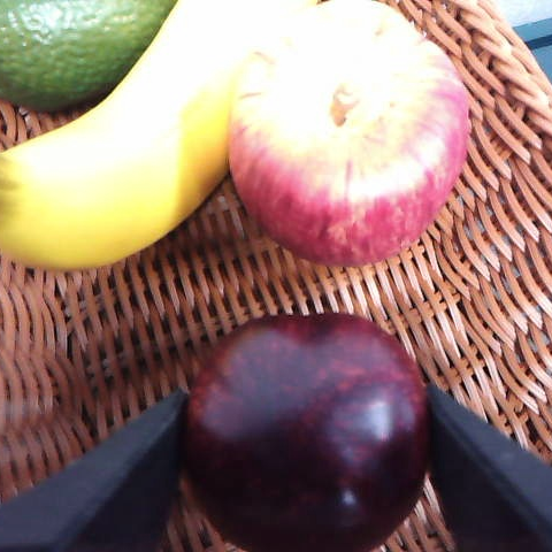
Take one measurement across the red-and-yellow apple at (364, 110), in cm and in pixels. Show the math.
True span ≈ 6.5 cm
Edges: (263, 225), (427, 41)
Span in the image = √((427 - 263)² + (225 - 41)²) = 246 px
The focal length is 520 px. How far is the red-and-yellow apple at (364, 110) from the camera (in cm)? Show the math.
Distance from the camera = focal length × true span / span in the image = 520 × 6.5 / 246 = 13.7 cm
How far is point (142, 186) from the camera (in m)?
0.142
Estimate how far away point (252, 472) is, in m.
0.099
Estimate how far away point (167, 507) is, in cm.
10.7
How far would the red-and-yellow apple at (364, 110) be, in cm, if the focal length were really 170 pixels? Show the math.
Distance from the camera = focal length × true span / span in the image = 170 × 6.5 / 246 = 4.5 cm
